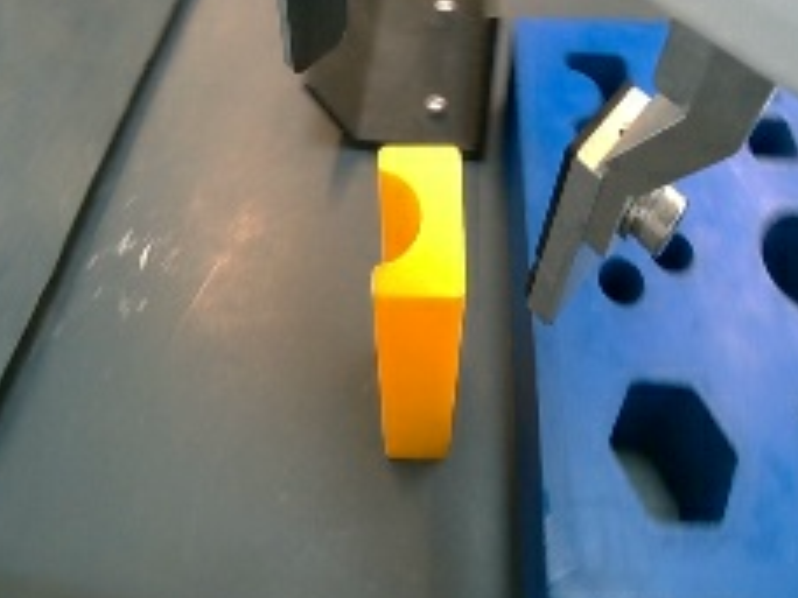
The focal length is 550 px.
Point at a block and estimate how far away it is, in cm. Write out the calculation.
Location: (418, 285)
Edges: (376, 302), (463, 302)
Size in the image = 463 - 376 = 87 px
True size: about 2.7 cm
Distance from the camera = focal length * true size / size in the image = 550 * 2.7 / 87 = 17.1 cm
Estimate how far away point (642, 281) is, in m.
0.226
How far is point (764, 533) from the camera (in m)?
0.178
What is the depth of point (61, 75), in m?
0.317
